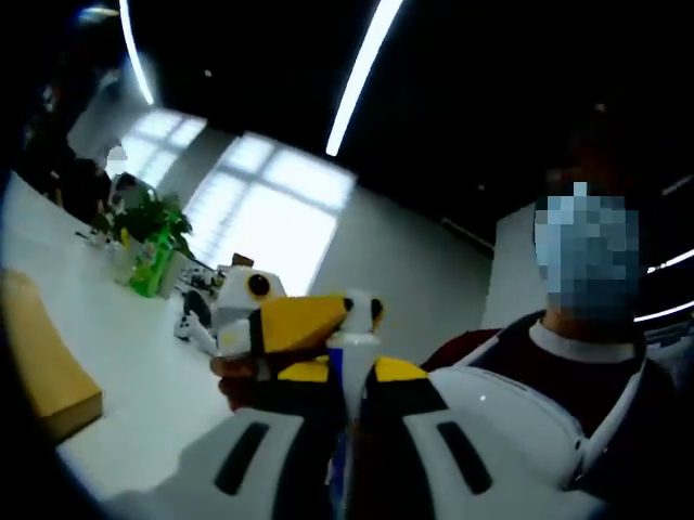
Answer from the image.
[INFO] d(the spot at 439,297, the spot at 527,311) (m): 1.2
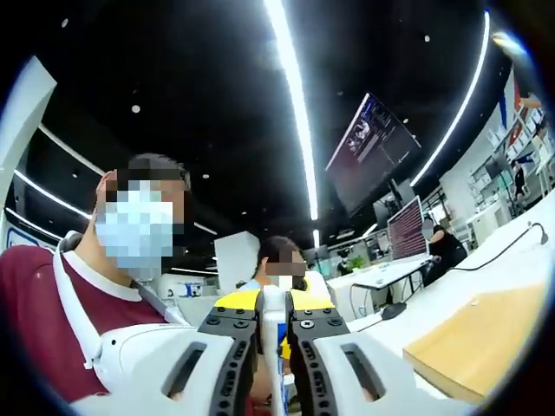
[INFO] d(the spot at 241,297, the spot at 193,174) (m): 3.1
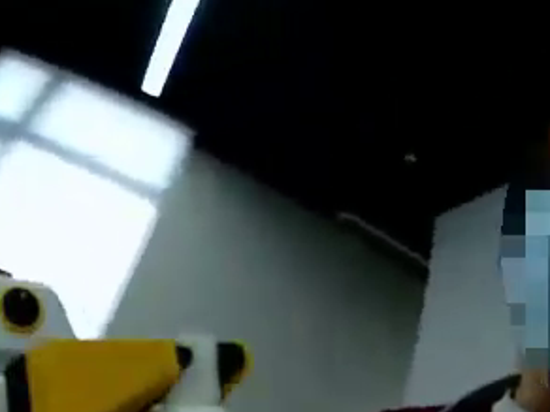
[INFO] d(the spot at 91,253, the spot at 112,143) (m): 0.8
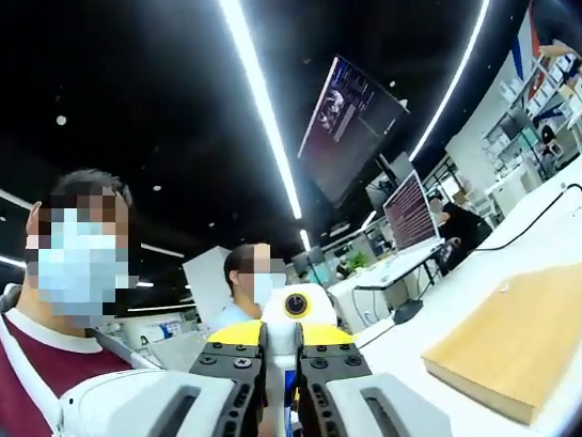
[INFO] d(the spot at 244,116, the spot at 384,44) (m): 2.0
